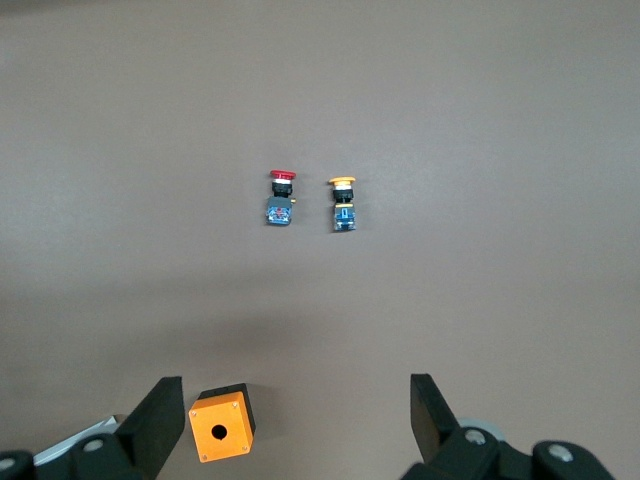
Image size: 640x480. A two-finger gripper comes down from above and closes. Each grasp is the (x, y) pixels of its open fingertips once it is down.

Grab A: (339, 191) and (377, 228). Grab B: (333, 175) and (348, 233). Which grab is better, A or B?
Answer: B

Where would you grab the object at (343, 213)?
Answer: [[328, 204], [359, 203]]

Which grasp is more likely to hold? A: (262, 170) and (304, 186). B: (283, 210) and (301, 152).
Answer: A

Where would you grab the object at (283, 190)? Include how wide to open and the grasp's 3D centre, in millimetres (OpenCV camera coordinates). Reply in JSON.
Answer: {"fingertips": [[264, 196], [300, 199]], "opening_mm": 54, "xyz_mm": [-60, -65, 576]}

